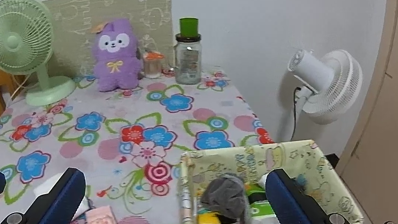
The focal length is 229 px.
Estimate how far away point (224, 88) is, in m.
0.639
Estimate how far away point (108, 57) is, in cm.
61.6
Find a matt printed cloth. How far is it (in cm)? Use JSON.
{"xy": [103, 120], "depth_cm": 51.4}
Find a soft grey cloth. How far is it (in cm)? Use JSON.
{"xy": [226, 196], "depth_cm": 24.7}
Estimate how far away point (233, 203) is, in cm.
24.0
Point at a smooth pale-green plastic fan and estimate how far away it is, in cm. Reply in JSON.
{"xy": [19, 42], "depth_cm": 44.6}
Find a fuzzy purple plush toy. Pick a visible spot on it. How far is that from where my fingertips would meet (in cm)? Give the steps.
Where the fingertips would meet: pixel (176, 169), depth ≈ 12.9 cm
Fuzzy purple plush toy: pixel (116, 56), depth ≈ 61.7 cm
Forward = object depth - fingertip depth = 61.7 - 12.9 = 48.8 cm
Right of the fingertips ≈ -16.4 cm
Down from the fingertips ≈ -17.9 cm
Distance = √(forward² + right² + down²) = √(48.8² + (-16.4)² + (-17.9)²) = 54.5 cm
